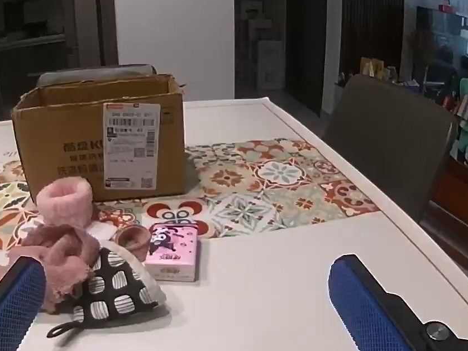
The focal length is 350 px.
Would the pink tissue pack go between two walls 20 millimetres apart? No.
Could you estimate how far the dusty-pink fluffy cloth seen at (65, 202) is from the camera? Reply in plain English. Its depth is about 392 millimetres.
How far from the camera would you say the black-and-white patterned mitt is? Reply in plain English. About 286 millimetres from the camera.
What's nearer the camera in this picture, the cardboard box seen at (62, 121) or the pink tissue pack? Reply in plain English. The pink tissue pack is the nearer one.
